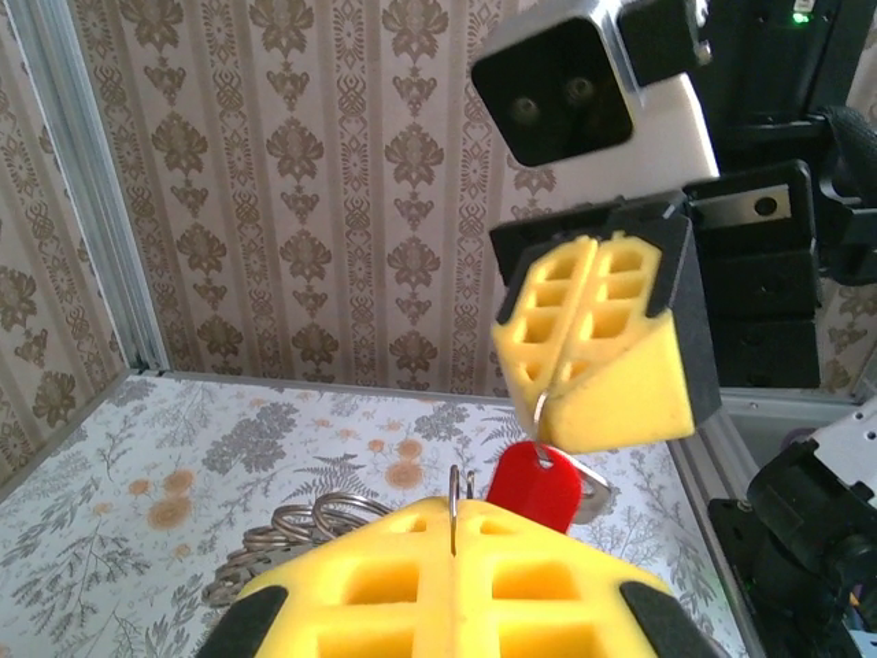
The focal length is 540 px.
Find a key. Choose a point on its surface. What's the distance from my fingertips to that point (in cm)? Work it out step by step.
Where the fingertips would meet: pixel (453, 525), depth ≈ 9.4 cm
Key: pixel (540, 487), depth ≈ 12.5 cm
Forward = object depth − fingertip depth = 12.5 − 9.4 = 3.1 cm
Right of the fingertips ≈ 2.1 cm
Down from the fingertips ≈ 0.2 cm
Straight-line distance = √(forward² + right² + down²) = √(3.1² + 2.1² + 0.2²) = 3.7 cm
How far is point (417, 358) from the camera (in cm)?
75.8
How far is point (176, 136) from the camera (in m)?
0.63
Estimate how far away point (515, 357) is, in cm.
14.0
